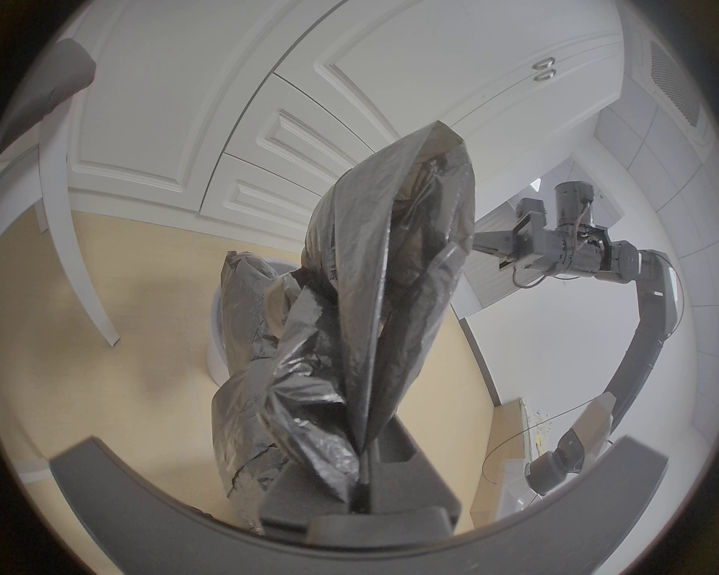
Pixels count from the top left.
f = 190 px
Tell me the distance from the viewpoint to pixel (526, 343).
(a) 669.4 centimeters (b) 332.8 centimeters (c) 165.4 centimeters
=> (c) 165.4 centimeters
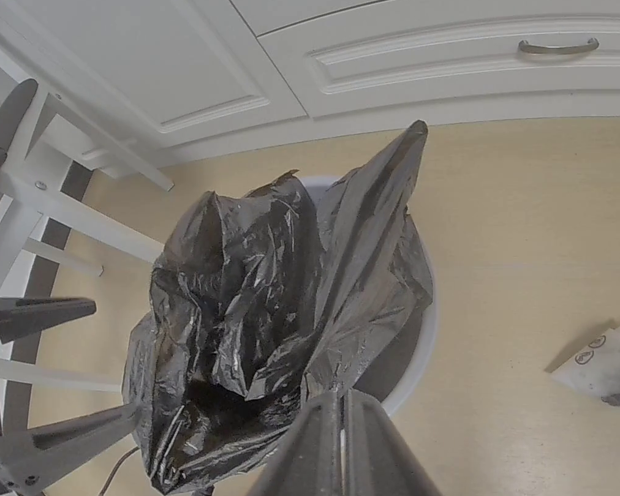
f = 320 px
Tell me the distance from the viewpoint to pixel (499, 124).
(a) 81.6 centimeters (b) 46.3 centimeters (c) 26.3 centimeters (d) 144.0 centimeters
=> (b) 46.3 centimeters
